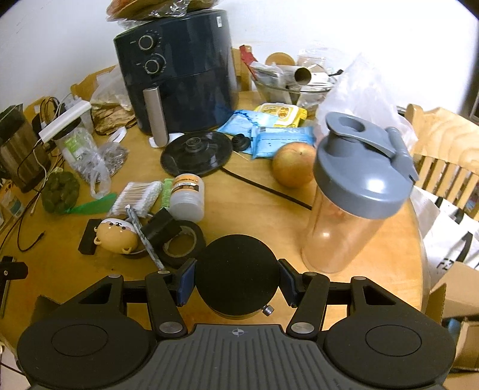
1. Point to a yellow cartoon-faced toy.
115,236
2. How much jaw opening does the small white jar require (cm)? A rough figure will do.
The width across the small white jar works out to 5 centimetres.
3. If I'm looking through this camera, how far away is the dark blue air fryer located at 177,71 (cm)? A rough figure will do.
The range from the camera to the dark blue air fryer located at 177,71 is 36 centimetres.
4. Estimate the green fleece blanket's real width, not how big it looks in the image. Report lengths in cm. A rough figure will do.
I can't spot any green fleece blanket.
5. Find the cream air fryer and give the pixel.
This photo doesn't show any cream air fryer.
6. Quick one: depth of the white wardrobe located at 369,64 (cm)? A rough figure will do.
The camera can't see the white wardrobe from here.
